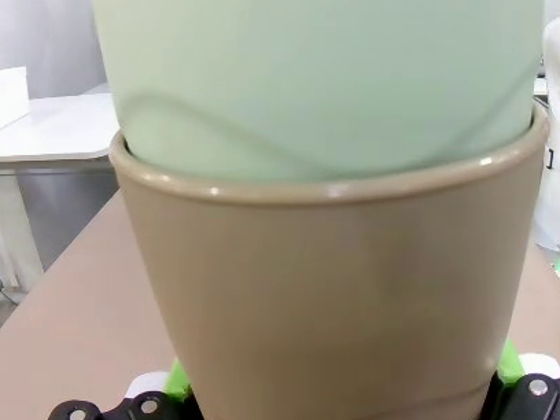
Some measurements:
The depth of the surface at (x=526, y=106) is 0.07 meters.
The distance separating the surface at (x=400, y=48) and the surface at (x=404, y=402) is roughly 0.06 meters.
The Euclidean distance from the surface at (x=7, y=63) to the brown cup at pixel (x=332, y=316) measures 2.06 meters.
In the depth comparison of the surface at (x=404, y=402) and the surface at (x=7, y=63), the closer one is the surface at (x=404, y=402).
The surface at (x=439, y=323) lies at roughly 0.07 meters from the camera.
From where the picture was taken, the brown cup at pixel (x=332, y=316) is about 0.07 meters away.
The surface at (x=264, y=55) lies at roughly 0.05 meters from the camera.
